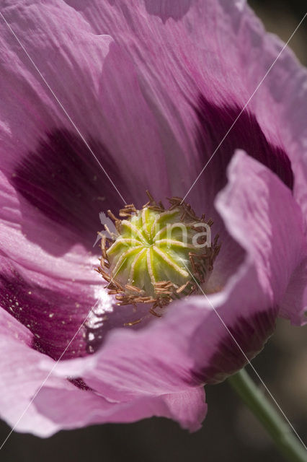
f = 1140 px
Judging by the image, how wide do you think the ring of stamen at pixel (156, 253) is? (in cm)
Somewhere near 2.8 cm.
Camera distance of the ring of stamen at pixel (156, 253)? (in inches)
About 10.6 in from the camera.
